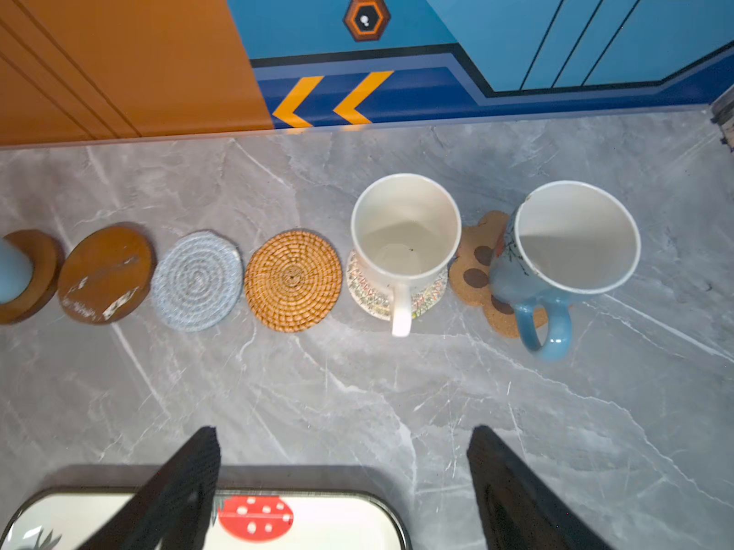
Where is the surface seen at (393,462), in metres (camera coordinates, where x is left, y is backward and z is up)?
(-0.023, -0.284, -0.157)

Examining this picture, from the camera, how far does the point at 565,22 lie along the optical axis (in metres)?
0.321

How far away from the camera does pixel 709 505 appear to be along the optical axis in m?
0.273

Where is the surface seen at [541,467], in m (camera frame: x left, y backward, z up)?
(-0.149, -0.282, -0.156)

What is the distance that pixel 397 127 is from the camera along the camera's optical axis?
397 millimetres

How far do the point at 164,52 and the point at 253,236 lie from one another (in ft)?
0.693

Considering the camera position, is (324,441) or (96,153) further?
(96,153)

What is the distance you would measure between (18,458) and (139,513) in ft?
1.295

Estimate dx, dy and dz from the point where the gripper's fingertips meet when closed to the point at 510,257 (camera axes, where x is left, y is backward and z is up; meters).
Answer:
(-0.112, -0.140, 0.060)

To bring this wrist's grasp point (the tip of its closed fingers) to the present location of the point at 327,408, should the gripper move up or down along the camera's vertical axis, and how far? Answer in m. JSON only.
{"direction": "down", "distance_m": 0.072}

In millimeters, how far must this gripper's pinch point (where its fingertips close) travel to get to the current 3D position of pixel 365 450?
217

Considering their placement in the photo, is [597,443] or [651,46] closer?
[597,443]

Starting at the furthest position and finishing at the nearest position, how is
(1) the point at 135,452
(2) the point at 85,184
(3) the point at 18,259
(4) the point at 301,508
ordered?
1. (2) the point at 85,184
2. (3) the point at 18,259
3. (1) the point at 135,452
4. (4) the point at 301,508

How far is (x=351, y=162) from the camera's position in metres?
0.382

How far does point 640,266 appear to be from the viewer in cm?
33.4

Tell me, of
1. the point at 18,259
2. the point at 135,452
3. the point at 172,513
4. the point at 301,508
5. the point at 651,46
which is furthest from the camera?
the point at 651,46

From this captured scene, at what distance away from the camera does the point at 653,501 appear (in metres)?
0.274

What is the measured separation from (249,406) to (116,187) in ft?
1.053

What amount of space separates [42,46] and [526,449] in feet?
2.044

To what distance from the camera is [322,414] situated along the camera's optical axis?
11.67 inches

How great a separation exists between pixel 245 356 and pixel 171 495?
261mm

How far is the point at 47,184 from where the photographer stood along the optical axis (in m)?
0.385

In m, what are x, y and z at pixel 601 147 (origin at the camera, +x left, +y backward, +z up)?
(-0.275, -0.379, 0.142)

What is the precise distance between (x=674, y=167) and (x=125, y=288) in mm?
628

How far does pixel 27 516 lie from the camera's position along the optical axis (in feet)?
0.859

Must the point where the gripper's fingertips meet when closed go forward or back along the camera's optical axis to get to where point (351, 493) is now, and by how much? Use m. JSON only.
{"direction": "forward", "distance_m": 0.165}
